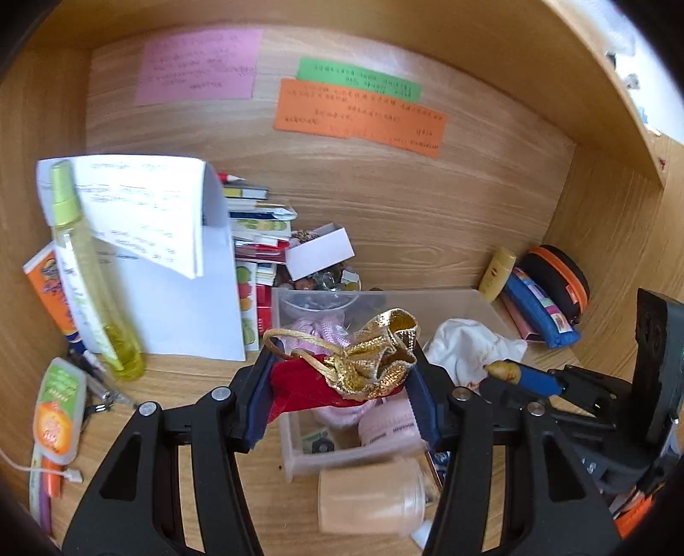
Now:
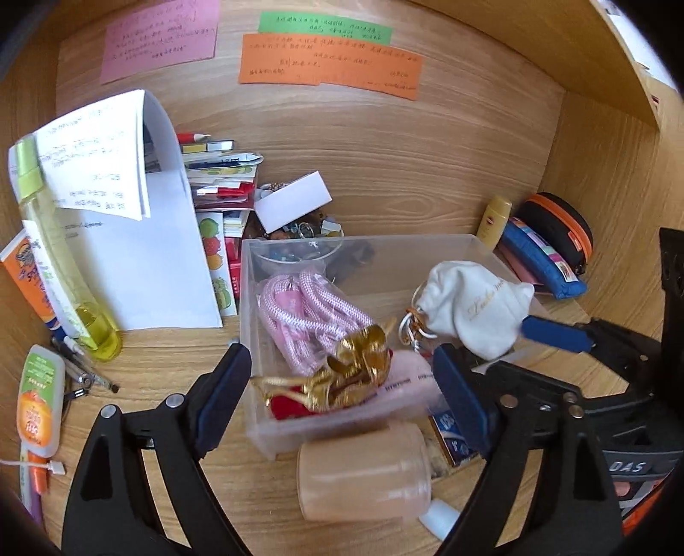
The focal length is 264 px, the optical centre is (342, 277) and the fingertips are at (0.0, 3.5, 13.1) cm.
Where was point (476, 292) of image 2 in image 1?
[478, 348]
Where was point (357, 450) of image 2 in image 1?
[367, 477]
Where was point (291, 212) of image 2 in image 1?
[316, 265]
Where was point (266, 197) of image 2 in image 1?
[295, 248]
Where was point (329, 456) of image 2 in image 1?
[344, 479]
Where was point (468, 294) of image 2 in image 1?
[470, 349]
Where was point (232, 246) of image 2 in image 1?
[262, 292]
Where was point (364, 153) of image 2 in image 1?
[385, 206]
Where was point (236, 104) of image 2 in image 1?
[269, 148]
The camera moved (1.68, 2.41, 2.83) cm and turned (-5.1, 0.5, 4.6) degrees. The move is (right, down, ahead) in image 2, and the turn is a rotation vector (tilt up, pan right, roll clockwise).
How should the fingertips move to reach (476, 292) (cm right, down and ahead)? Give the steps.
Match in image 1: (478, 348)
Lens distortion: too large to triangulate
Depth ≈ 17.8 cm
Right of the camera ≈ 10.0 cm
Down from the camera ≈ 1.1 cm
From the fingertips = (right, down, depth) − fingertips = (10.0, 1.1, 17.8) − (0.0, 3.5, 13.1) = (10.0, -2.4, 4.7) cm
Would the fingertips close on that exact spot? no
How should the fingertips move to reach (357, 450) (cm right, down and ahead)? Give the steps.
Match in image 1: (367, 477)
Lens distortion: too large to triangulate
Depth ≈ 11.3 cm
Right of the camera ≈ 0.7 cm
Down from the camera ≈ 8.8 cm
From the fingertips = (right, down, depth) − fingertips = (0.7, 8.8, 11.3) − (0.0, 3.5, 13.1) = (0.7, 5.3, -1.8) cm
Would the fingertips close on that exact spot? no
